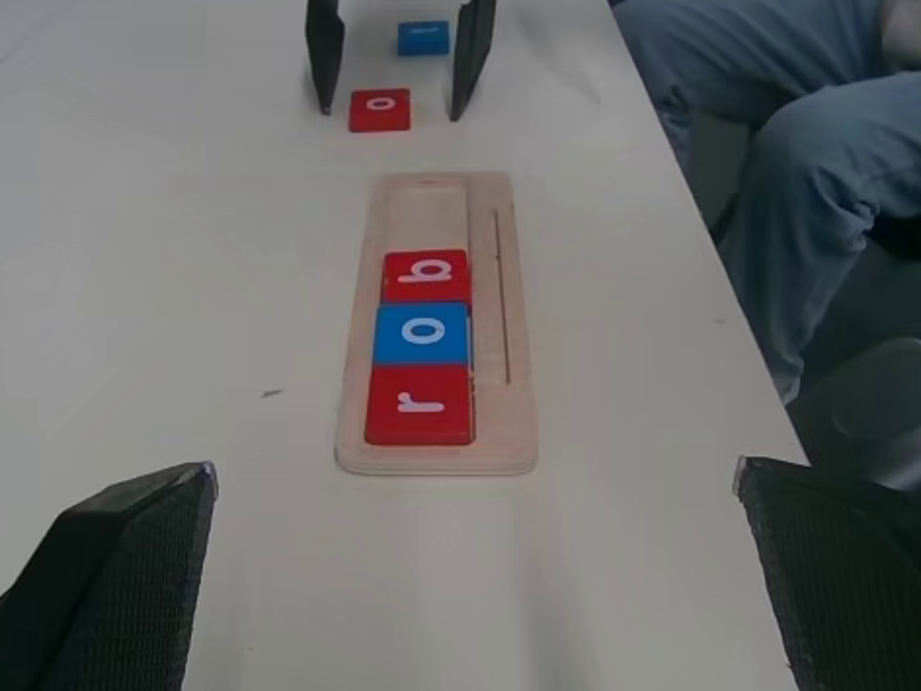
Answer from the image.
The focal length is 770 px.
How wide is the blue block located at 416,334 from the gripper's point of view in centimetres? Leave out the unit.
3.0

